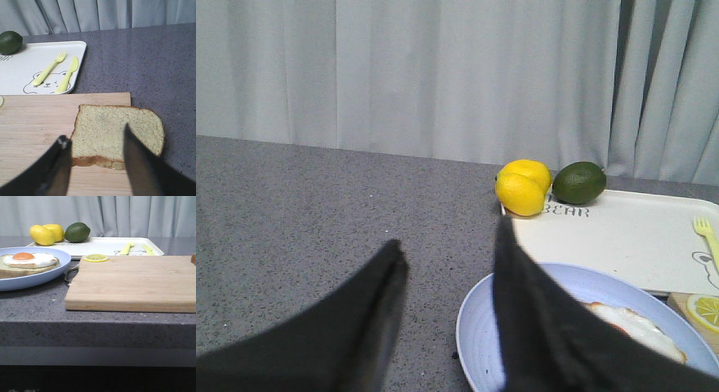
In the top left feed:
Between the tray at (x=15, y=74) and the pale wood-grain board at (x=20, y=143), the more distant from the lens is the tray.
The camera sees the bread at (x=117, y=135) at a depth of 31 centimetres.
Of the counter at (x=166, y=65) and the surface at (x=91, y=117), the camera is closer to the surface at (x=91, y=117).
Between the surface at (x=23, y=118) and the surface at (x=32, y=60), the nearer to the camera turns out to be the surface at (x=23, y=118).
